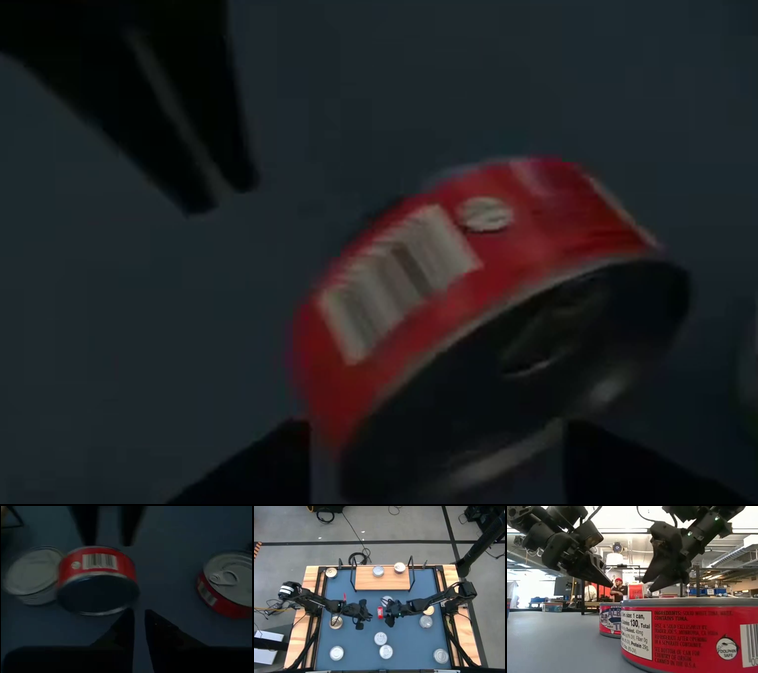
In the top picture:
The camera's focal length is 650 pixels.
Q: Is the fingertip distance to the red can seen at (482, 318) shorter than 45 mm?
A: yep
